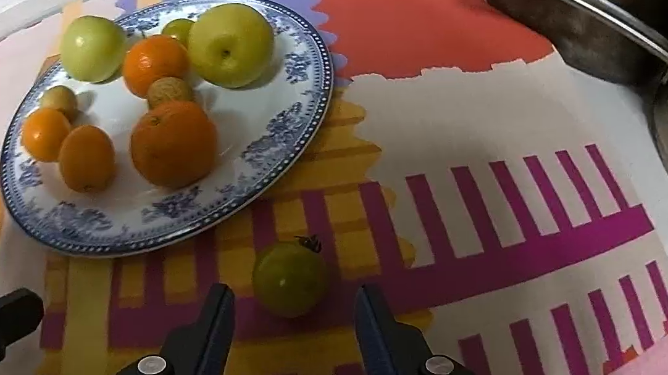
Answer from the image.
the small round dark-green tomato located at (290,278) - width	1in
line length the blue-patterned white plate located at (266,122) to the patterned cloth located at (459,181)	4in
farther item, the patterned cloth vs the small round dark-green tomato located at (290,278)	the patterned cloth
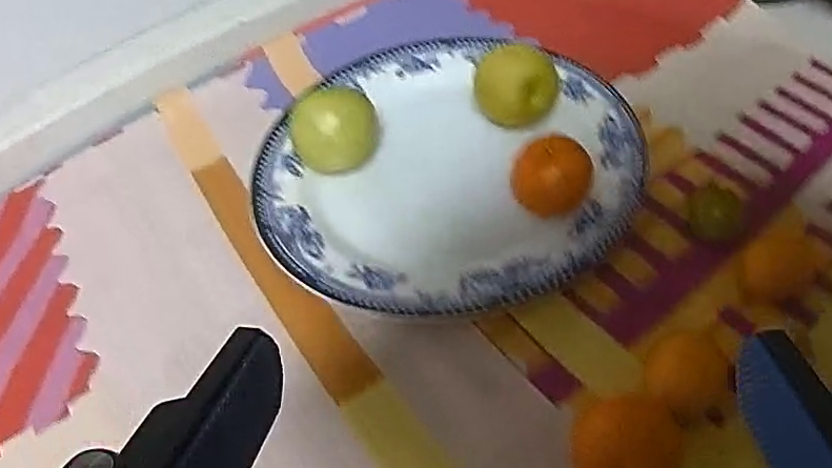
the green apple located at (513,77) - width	2in
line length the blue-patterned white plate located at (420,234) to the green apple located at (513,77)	4in
